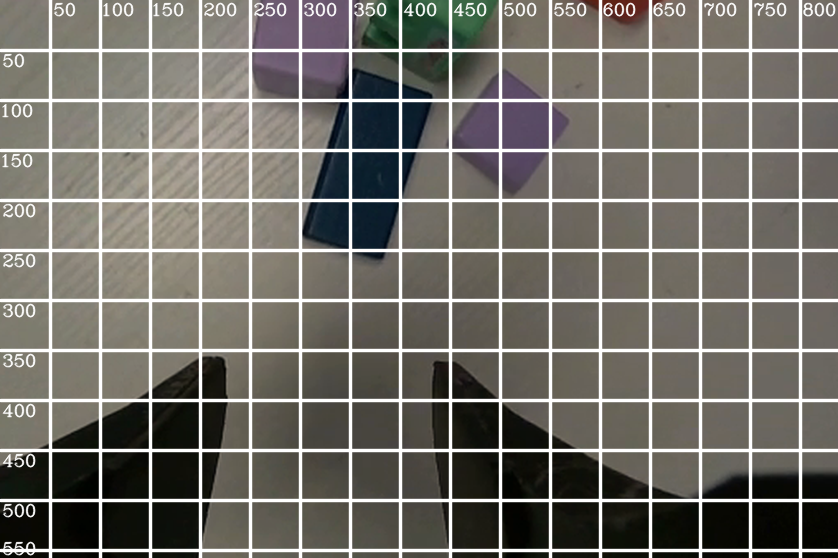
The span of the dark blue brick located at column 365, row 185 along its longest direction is 5.8 cm.
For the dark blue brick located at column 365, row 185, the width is 2.9 cm.
